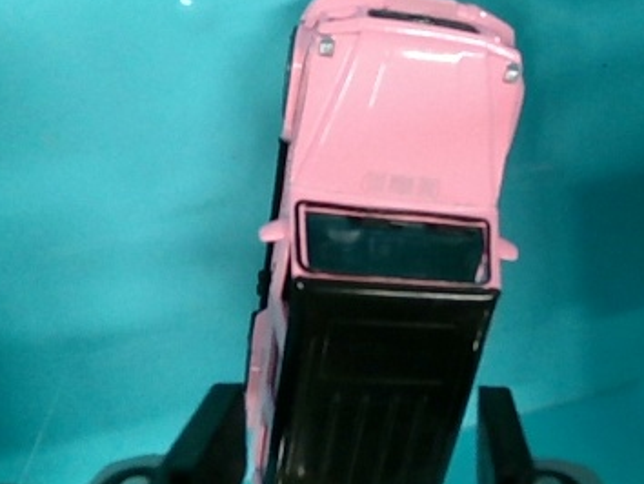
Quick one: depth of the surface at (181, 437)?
0.143 m
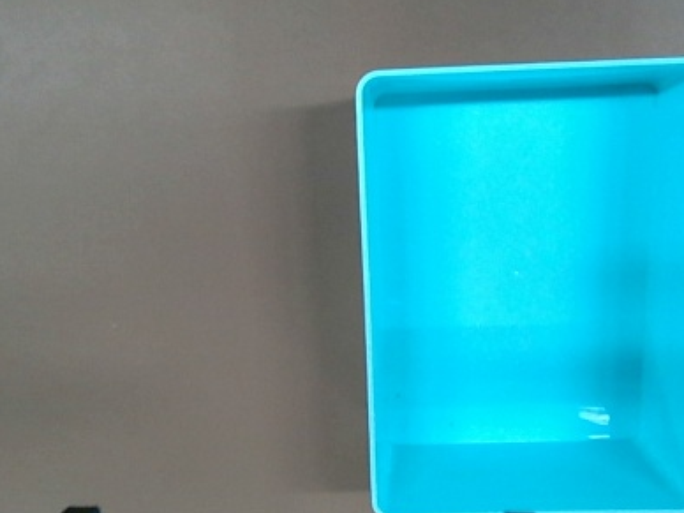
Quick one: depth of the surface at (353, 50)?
0.498 m
